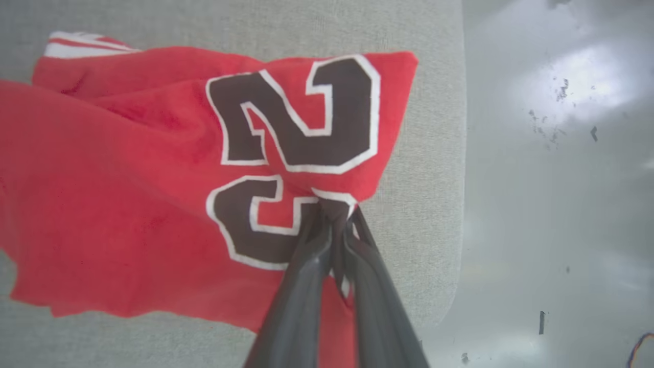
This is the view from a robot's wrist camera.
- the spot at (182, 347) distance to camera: 16.9 centimetres
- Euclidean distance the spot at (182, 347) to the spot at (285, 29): 24.1 centimetres
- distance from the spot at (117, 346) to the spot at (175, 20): 21.8 centimetres
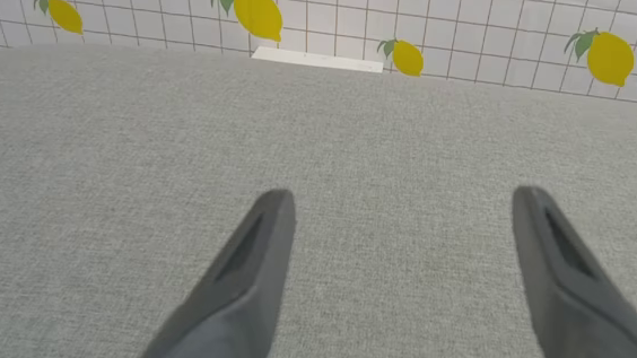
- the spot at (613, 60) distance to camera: 86.2 centimetres
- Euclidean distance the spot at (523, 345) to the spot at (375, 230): 8.4 centimetres
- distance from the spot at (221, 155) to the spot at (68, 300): 11.2 centimetres
